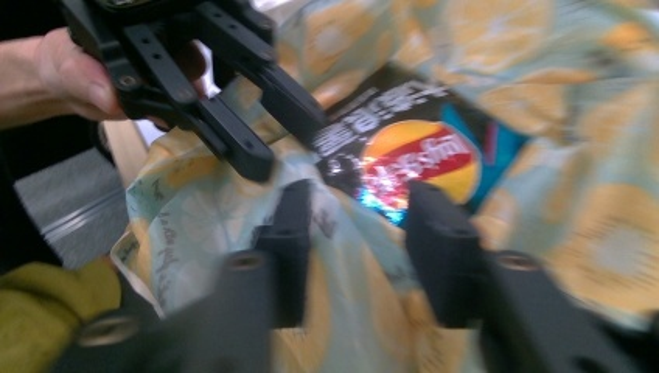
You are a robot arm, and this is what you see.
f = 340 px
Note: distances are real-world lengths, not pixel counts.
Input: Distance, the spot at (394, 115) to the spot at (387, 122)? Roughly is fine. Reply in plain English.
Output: Roughly 6 millimetres.
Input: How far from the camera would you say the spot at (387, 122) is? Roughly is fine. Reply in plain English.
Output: It's 187 millimetres away.
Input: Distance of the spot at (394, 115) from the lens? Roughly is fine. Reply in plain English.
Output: The camera is 189 millimetres from the spot at (394, 115).
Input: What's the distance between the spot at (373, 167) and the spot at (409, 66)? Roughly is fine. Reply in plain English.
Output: Best guess: 86 millimetres.
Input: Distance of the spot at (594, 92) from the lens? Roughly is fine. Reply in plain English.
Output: 175 millimetres.
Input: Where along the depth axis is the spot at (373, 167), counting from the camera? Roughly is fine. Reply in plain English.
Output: Around 168 millimetres.
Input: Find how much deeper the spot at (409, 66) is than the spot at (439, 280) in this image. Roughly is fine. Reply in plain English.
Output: 138 millimetres more distance.
